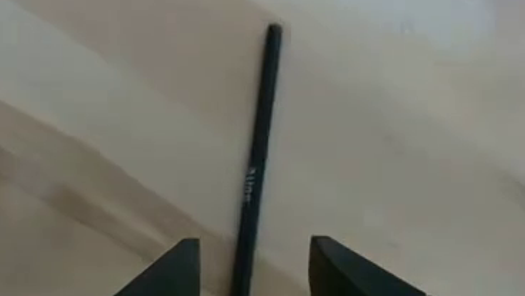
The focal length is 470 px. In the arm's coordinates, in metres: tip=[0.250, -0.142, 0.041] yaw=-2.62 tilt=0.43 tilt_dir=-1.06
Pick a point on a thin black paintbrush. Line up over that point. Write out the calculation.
Thin black paintbrush: pixel (251, 173)
Spot straight below the gripper: (251, 251)
Error right in the image: about 0.000 m
Error up in the image: about 0.026 m
Image right, in the arm's axes = (cos(yaw), sin(yaw)) = (cos(-2.62), sin(-2.62)) = (-0.867, -0.498)
Image up, in the arm's axes = (-sin(yaw), cos(yaw)) = (0.498, -0.867)
Move = error right * image right + error up * image up = 0.000 * (-0.867, -0.498) + 0.026 * (0.498, -0.867) = (0.013, -0.023) m
Target = tip + move = (0.250, -0.142) + (0.013, -0.023) = (0.263, -0.165) m
Length of the move = sqrt(0.013^2 + (-0.023)^2) = 0.026 m
Lined up already (within 0.02 m)? 0.026 >= 0.02, so no
